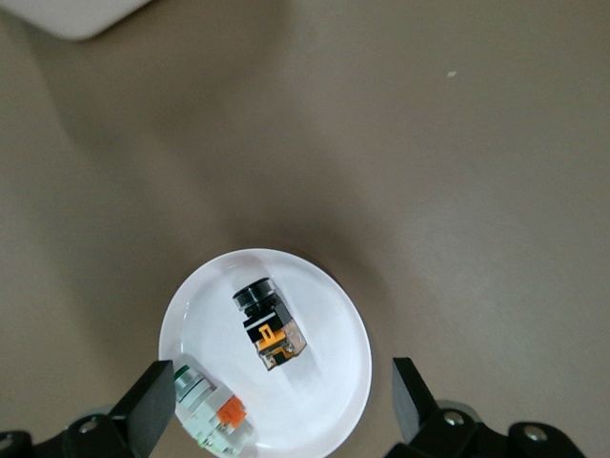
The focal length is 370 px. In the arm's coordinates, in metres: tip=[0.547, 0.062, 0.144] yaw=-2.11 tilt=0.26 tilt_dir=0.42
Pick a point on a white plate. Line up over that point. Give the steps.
White plate: at (306, 405)
Where the gripper would land: (329, 308)
Gap right in the picture ≈ -0.022 m
Gap up in the picture ≈ -0.083 m
Picture right, in the arm's axes = (cos(yaw), sin(yaw)) = (cos(-2.11), sin(-2.11)) = (-0.513, -0.858)
Picture up, in the arm's axes = (-sin(yaw), cos(yaw)) = (0.858, -0.513)
Move = gap right × picture right + gap up × picture up = -0.022 × (-0.513, -0.858) + (-0.083) × (0.858, -0.513) = (-0.060, 0.061) m
Goal = tip + move = (0.547, 0.062) + (-0.060, 0.061) = (0.487, 0.123) m
Distance to move = √((-0.060)² + 0.061²) = 0.086 m
Lined up already (within 0.02 m)? 0.086 ≥ 0.02, so no
